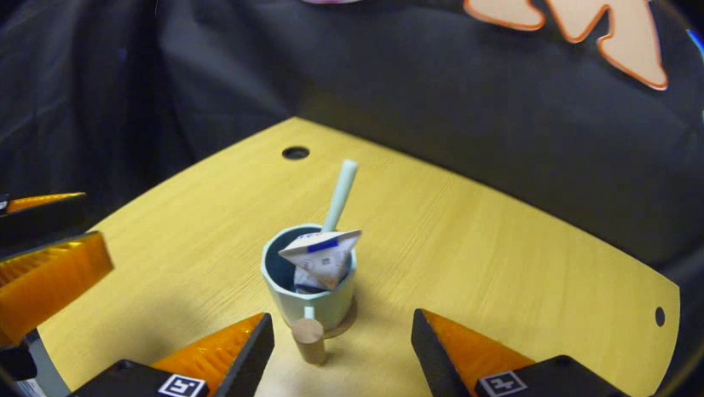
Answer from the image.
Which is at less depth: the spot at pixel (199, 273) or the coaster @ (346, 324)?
coaster @ (346, 324)
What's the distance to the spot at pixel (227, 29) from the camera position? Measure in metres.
0.45
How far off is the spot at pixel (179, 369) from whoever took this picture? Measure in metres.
0.07
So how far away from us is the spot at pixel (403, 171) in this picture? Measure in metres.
0.60
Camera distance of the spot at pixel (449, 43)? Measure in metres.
0.36
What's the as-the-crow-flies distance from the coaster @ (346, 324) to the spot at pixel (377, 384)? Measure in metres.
0.10
